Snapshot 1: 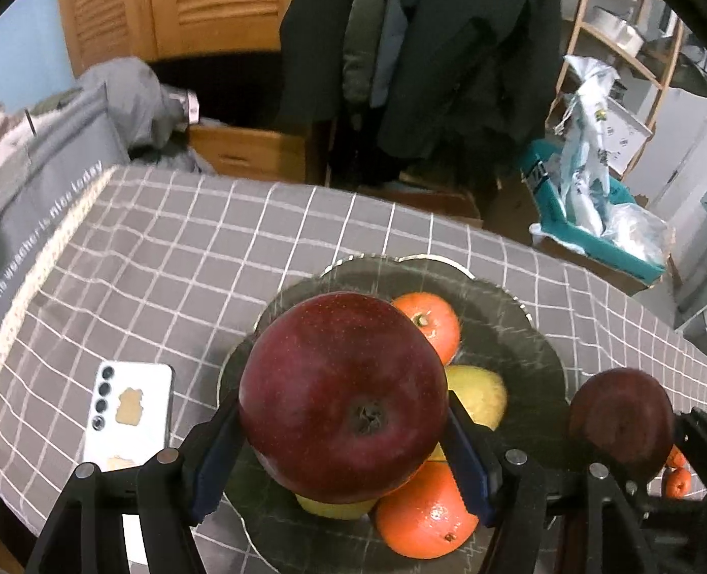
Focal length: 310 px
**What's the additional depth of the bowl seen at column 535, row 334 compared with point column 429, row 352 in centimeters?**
12.0 centimeters

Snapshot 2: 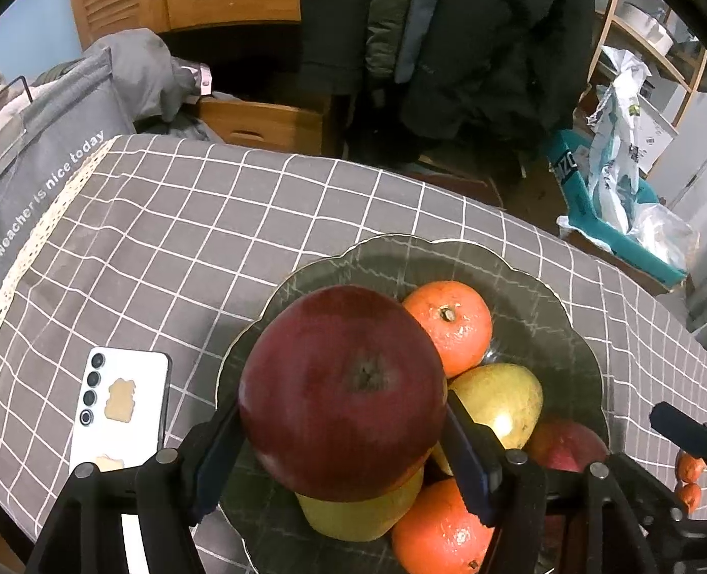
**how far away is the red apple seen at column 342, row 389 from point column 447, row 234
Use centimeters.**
20.3 centimeters

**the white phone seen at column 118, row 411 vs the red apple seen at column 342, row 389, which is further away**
the white phone

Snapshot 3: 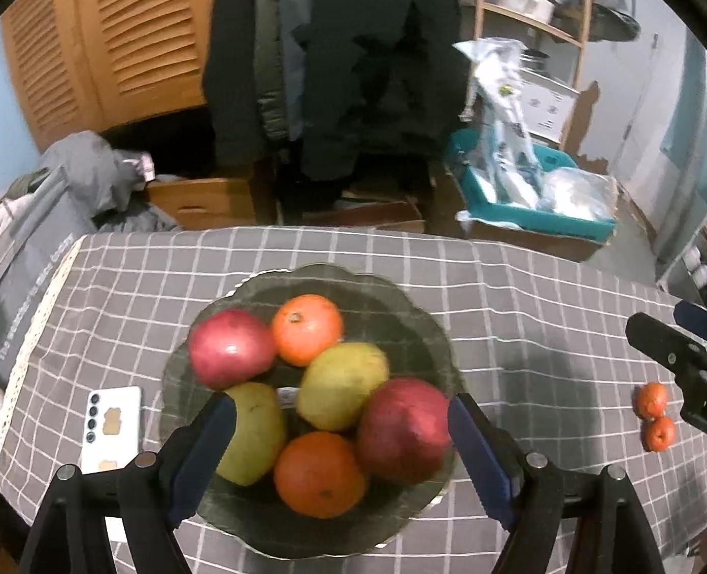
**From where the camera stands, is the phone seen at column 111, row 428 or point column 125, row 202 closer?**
the phone seen at column 111, row 428

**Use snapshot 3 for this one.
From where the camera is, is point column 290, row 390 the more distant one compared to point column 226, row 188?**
nope

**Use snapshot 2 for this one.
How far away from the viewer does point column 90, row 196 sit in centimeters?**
22.9 centimeters

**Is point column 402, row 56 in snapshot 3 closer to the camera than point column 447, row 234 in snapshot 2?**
nope

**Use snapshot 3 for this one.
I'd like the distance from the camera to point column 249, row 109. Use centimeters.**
47.2 centimeters

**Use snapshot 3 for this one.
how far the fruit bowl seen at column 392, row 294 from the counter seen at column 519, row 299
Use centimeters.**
15.0 centimeters

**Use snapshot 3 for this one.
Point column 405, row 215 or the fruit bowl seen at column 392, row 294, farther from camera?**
point column 405, row 215

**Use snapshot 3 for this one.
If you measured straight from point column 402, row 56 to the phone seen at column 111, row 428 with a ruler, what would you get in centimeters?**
69.7 centimeters

